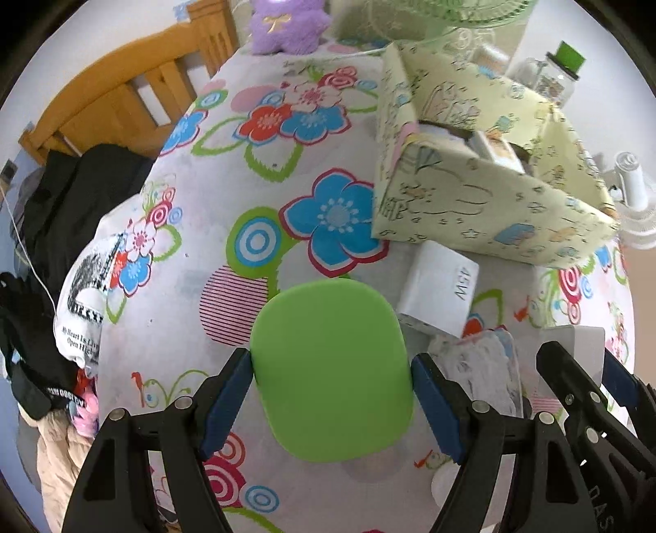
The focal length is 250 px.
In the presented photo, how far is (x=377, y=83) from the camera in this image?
0.246m

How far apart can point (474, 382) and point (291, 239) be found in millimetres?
167

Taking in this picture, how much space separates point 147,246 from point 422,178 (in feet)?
0.740

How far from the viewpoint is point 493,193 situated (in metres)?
0.104

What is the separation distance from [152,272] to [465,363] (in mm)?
255

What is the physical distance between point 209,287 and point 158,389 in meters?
0.095

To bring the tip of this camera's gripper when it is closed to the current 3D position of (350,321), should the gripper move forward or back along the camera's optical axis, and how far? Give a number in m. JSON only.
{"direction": "back", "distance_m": 0.019}

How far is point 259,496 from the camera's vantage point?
133 millimetres

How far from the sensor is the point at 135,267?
0.585 ft

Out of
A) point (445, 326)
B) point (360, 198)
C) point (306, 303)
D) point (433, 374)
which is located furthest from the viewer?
point (360, 198)

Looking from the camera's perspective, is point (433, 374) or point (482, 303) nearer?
point (433, 374)

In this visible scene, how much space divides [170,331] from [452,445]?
194 millimetres

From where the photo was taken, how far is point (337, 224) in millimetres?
188

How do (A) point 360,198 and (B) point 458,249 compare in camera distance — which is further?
(A) point 360,198

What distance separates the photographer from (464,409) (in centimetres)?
7.0

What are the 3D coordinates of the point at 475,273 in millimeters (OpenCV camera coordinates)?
(100, -9, 153)

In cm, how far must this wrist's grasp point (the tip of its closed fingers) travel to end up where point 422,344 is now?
7.4

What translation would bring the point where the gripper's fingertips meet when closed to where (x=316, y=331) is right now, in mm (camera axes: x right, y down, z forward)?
(-6, -15, -19)

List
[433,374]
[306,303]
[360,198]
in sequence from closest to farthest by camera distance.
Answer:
[433,374]
[306,303]
[360,198]

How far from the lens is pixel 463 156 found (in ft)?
0.293

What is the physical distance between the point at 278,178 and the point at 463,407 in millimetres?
207

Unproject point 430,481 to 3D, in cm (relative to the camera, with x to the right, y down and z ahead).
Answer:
(7.5, 14.8, 13.7)

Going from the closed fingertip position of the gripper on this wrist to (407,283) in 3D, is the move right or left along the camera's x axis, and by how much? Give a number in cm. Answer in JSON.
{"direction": "right", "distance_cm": 5.1}

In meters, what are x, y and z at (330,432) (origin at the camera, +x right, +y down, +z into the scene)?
(0.000, 0.068, 0.103)

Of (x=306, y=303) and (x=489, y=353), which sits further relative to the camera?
(x=489, y=353)

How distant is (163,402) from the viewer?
0.492 ft

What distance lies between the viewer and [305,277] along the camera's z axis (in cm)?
17.7
